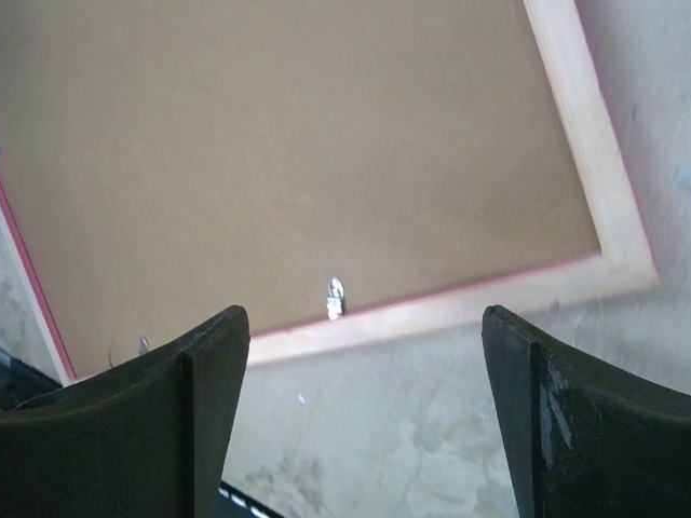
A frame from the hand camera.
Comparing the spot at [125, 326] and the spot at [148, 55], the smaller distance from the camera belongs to the spot at [148, 55].
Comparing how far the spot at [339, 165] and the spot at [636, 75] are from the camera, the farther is the spot at [339, 165].
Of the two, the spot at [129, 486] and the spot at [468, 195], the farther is the spot at [468, 195].
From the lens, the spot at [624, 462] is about 6.5 centimeters away.
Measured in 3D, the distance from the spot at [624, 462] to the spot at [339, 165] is 18.3 centimeters.
